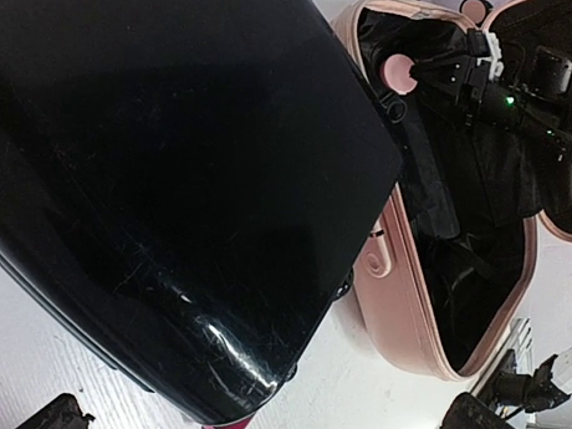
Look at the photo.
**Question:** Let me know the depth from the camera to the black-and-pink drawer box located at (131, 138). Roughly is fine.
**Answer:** 12 cm

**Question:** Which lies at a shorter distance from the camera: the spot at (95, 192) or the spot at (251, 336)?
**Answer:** the spot at (95, 192)

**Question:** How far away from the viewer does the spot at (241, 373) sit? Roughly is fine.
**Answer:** 14 cm

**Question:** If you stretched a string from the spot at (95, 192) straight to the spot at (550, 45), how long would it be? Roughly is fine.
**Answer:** 69 cm

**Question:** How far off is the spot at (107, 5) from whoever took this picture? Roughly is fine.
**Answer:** 12 cm

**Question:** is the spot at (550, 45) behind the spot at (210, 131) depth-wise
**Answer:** yes

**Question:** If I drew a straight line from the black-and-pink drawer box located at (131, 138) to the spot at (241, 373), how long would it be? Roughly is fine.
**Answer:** 9 cm

